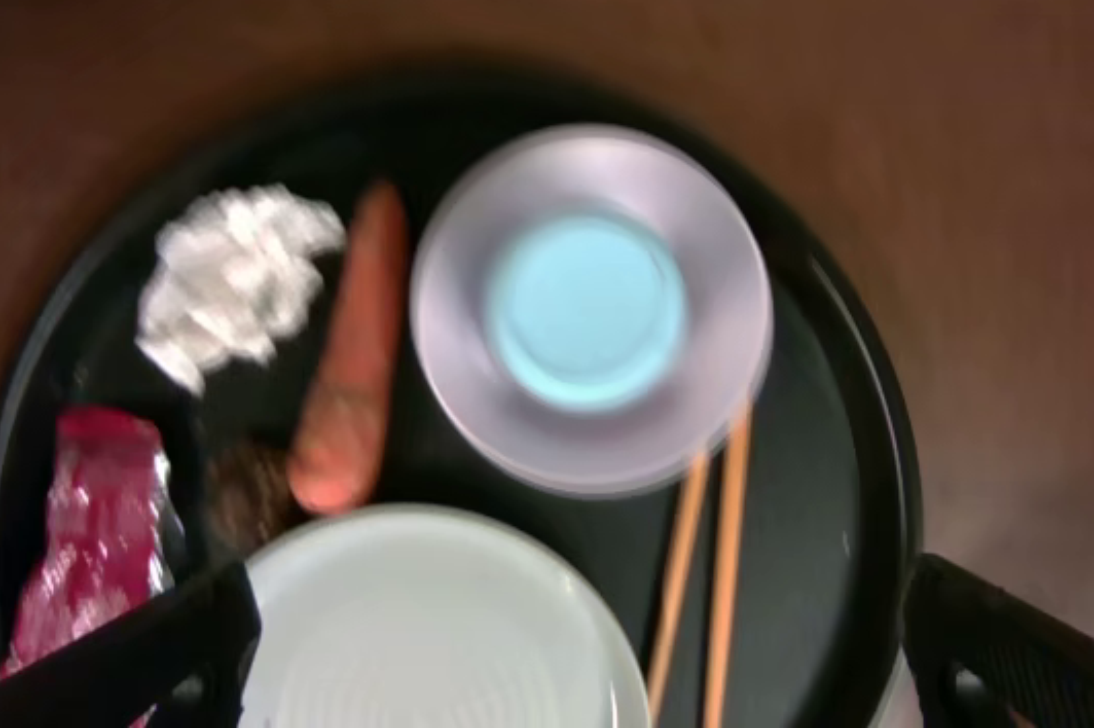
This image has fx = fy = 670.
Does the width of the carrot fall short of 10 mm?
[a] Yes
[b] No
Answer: [b] No
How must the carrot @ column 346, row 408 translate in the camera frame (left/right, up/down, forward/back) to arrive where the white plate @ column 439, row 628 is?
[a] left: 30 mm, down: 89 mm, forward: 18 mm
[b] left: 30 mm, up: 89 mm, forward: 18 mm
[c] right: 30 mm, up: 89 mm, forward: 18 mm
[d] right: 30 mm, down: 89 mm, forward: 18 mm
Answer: [d] right: 30 mm, down: 89 mm, forward: 18 mm
